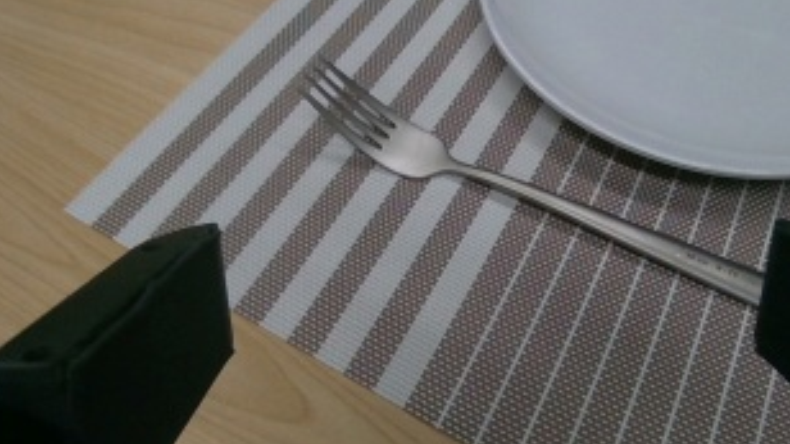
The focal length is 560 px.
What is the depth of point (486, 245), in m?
0.206
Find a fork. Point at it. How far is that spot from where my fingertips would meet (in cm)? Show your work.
Where the fingertips would meet: pixel (486, 232), depth: about 11.2 cm
Fork: pixel (388, 139), depth: about 22.4 cm
Forward = object depth - fingertip depth = 22.4 - 11.2 = 11.2 cm
Right of the fingertips: about -3.1 cm
Down from the fingertips: about -3.1 cm
Straight-line distance = sqrt(forward^2 + right^2 + down^2) = sqrt(11.2^2 + (-3.1)^2 + (-3.1)^2) = 12.0 cm
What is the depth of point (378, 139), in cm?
22.3
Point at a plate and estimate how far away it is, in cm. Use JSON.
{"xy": [714, 19], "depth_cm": 26.3}
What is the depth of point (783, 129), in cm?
22.8
